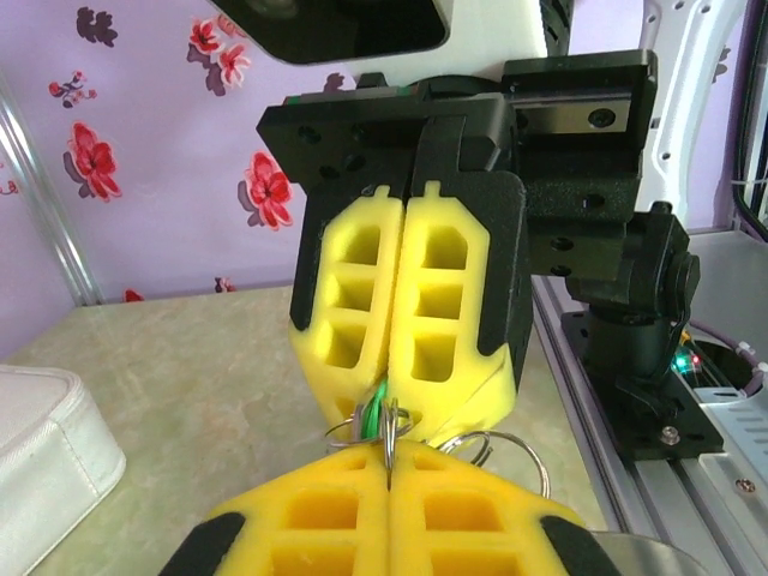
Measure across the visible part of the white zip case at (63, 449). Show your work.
Physical size ≈ 12.8 cm
Opposite edges: (63, 370), (63, 539)
Apparent size = 539 − 370 = 169 px
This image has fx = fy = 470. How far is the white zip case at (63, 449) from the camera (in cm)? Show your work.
Depth = focal length × physical size ÷ apparent size = 470 × 12.8 ÷ 169 = 35.6 cm
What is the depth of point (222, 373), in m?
0.523
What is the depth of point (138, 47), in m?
0.641
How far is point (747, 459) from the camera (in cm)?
31.8
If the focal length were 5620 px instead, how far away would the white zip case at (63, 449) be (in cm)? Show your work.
Depth = focal length × physical size ÷ apparent size = 5620 × 12.8 ÷ 169 = 425.7 cm
